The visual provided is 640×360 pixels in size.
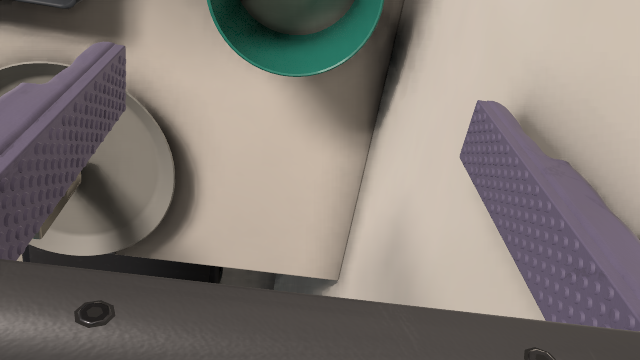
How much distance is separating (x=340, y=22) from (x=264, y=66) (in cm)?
8.9

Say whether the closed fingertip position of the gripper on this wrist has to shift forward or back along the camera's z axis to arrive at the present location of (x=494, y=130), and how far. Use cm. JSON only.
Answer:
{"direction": "back", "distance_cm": 1.9}

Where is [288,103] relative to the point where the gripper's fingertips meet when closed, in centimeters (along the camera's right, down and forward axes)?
(-1.9, -3.5, 26.2)

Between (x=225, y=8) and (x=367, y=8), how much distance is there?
0.096m

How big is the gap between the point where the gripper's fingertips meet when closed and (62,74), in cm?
8.0

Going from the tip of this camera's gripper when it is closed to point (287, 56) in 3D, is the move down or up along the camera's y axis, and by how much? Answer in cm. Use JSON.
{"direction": "up", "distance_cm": 5.9}

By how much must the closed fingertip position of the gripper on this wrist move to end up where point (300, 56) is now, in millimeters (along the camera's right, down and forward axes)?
(-7, -60, 195)

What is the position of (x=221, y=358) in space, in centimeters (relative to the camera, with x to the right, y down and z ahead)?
(-1.2, 2.1, 6.8)

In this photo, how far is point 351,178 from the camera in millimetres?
504

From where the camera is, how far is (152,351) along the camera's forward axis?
0.067 metres

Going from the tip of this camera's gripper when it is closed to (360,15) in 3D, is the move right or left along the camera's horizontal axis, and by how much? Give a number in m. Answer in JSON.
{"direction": "right", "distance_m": 0.035}

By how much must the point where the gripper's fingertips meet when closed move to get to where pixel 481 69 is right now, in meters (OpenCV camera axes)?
(0.078, -0.021, 0.046)

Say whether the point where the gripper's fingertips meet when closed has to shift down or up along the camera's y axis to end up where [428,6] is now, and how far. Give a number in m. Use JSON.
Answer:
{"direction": "up", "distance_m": 0.082}

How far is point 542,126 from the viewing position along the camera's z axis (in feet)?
0.621

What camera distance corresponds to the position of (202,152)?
19.21 inches

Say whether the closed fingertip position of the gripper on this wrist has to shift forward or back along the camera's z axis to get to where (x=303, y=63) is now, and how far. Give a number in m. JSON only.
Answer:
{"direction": "forward", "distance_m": 0.183}

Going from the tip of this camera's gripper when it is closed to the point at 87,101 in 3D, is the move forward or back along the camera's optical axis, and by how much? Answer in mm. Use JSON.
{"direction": "back", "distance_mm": 45}

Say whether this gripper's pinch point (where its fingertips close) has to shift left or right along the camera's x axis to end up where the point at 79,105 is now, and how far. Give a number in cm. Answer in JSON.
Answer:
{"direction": "left", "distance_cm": 5.8}

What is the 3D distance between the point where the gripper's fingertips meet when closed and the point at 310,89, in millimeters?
261

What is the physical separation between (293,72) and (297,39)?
0.067 meters
